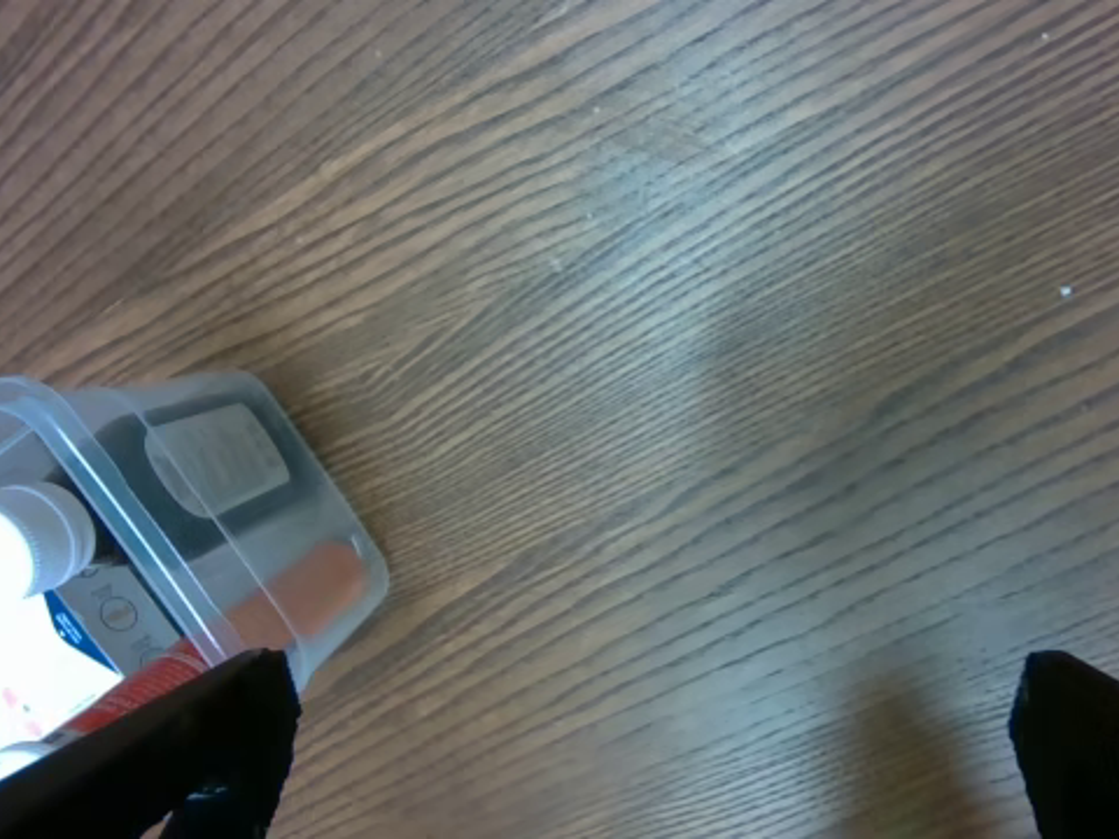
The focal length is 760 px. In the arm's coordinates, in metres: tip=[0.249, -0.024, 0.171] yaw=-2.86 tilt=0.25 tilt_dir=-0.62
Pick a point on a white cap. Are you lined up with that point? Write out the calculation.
White cap: pixel (15, 537)
Spot straight below the gripper: (726, 395)
Offset right in the picture ≈ -0.178 m
Offset up in the picture ≈ -0.020 m
Picture right, in the arm's axes = (cos(yaw), sin(yaw)) = (cos(-2.86), sin(-2.86)) = (-0.961, -0.278)
Picture up, in the arm's axes = (-sin(yaw), cos(yaw)) = (0.278, -0.961)
Move = offset right · picture right + offset up · picture up = -0.178 · (-0.961, -0.278) + (-0.020) · (0.278, -0.961) = (0.165, 0.069) m
Goal = tip + move = (0.249, -0.024) + (0.165, 0.069) = (0.414, 0.045) m
Length of the move = √(0.165² + 0.069²) = 0.179 m
Lined up (within 0.02 m)? 0.179 ≥ 0.02, so no
